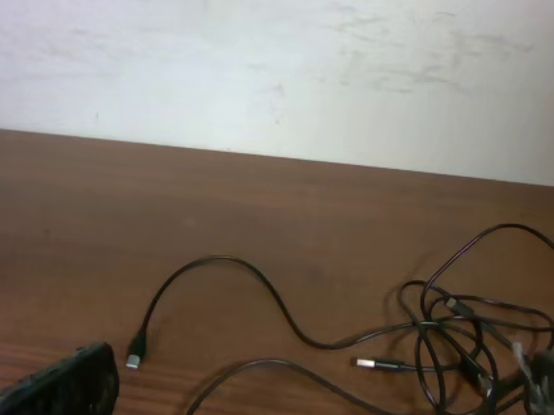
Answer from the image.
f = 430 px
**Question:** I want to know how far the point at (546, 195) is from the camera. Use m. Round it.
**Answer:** 0.55 m, roughly.

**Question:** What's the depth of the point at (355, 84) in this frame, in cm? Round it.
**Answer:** That's 57 cm.

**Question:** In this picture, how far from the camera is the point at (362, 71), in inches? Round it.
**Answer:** Estimated at 22 in.

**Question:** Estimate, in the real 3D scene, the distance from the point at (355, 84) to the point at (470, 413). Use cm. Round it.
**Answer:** About 43 cm, straight-line.

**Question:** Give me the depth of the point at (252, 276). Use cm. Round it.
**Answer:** I'd say 39 cm.

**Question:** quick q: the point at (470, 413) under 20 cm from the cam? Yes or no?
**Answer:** No

